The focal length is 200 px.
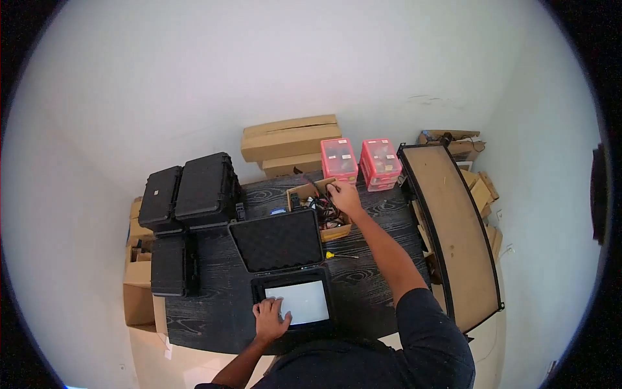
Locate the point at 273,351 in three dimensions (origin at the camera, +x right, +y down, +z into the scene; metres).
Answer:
(-0.111, 0.596, 0.572)

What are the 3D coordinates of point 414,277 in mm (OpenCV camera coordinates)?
(259, 192, 378)

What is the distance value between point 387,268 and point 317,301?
11.89 inches

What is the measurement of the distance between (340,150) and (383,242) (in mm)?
494

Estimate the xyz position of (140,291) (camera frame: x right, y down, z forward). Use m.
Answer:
(-1.066, 0.638, 0.850)

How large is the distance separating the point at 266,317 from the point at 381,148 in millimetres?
794

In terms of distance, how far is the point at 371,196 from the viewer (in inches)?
33.83

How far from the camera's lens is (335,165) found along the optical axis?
780 millimetres

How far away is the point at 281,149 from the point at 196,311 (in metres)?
0.928

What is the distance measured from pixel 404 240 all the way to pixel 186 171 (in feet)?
3.175

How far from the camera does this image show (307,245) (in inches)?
24.35

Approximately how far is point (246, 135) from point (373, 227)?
925 millimetres

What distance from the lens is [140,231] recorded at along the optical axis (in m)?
1.318

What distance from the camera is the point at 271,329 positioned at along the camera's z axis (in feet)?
1.719

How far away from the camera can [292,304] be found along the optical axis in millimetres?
615

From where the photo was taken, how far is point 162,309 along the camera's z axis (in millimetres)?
660

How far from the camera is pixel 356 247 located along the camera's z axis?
30.27 inches

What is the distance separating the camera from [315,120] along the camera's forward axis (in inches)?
44.30
